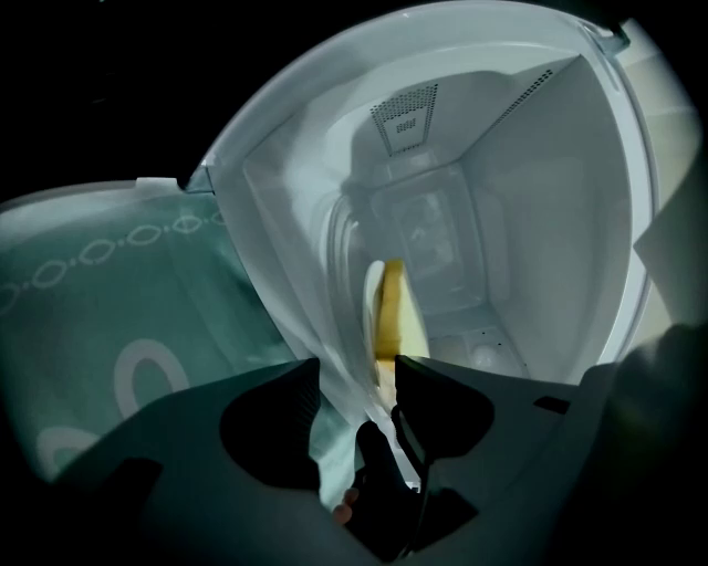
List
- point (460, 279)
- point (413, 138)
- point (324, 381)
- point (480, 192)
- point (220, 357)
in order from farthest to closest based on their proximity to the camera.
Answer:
point (460, 279), point (480, 192), point (413, 138), point (324, 381), point (220, 357)

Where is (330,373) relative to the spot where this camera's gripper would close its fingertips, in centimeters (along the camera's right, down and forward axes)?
(-2.5, 1.0, -0.5)

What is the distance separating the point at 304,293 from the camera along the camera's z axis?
86 millimetres

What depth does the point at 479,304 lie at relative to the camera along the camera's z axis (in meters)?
0.27

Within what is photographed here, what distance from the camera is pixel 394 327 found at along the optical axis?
0.410 ft

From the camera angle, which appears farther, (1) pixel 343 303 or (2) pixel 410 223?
(2) pixel 410 223

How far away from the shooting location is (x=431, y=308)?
303mm

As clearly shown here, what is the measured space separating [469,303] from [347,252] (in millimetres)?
273

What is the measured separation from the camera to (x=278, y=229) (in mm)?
77

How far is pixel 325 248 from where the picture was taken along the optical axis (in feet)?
0.35

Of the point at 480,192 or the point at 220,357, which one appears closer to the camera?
the point at 220,357

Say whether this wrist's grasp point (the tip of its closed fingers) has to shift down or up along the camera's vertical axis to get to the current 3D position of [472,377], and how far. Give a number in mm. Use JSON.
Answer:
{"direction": "up", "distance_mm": 18}

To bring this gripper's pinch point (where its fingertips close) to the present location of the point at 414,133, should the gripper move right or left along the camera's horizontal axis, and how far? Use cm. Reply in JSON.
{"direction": "right", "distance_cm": 5.8}

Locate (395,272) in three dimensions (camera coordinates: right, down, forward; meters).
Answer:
(0.038, -0.008, 0.154)

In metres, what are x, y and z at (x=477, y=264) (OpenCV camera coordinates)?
(0.221, -0.029, 0.264)

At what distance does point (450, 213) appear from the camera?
25.5cm

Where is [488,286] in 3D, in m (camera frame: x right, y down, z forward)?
(0.245, 0.012, 0.261)

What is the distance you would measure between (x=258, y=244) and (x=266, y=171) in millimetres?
36

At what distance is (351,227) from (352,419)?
0.610 ft

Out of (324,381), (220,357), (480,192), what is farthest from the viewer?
(480,192)

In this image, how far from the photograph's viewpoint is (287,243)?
8.0 cm

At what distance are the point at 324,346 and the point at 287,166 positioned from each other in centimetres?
10.2

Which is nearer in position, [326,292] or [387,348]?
[326,292]

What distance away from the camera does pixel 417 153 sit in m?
0.20

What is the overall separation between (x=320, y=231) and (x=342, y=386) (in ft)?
0.36

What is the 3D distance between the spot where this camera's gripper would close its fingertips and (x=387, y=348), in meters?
0.02

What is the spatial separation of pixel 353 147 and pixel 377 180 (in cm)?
13.0
